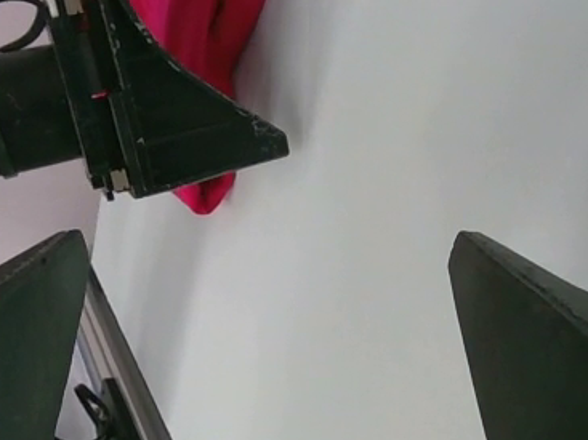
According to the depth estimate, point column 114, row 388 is 535 mm from the camera.
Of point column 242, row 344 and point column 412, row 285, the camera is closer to point column 412, row 285.
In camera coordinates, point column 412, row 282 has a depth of 270 mm.
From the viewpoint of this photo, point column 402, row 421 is 268 mm away.
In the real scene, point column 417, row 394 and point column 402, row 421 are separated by 16 mm, point to point.
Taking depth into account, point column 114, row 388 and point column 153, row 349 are 59 mm apart.
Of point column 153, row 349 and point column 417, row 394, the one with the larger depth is point column 153, row 349.
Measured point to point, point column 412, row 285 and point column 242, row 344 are 155 mm apart.
